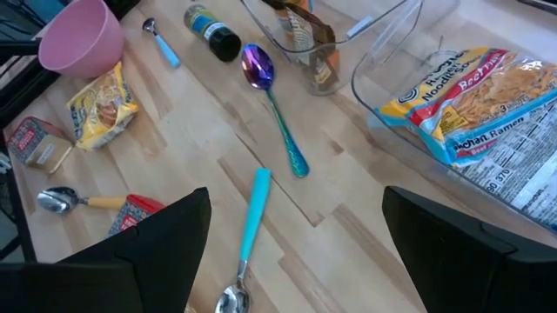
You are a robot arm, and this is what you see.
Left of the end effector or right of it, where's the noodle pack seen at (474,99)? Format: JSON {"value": "right"}
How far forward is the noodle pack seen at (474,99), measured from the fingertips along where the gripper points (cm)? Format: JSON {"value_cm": 15.6}
